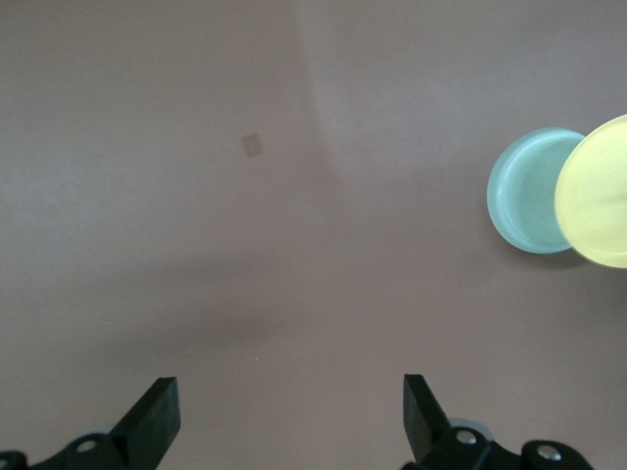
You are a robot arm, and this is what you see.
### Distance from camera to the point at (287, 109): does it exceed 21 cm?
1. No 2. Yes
2

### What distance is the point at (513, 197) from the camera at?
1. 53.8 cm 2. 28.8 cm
1

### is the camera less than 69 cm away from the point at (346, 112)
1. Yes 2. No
1

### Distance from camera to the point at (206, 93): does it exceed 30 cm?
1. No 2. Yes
2

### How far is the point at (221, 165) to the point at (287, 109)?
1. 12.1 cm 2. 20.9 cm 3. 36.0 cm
1

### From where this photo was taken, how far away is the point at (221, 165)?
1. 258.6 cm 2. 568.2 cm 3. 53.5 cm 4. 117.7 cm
3

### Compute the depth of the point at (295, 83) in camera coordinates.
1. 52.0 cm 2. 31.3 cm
1

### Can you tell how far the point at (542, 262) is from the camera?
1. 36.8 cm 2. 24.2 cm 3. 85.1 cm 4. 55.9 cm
4

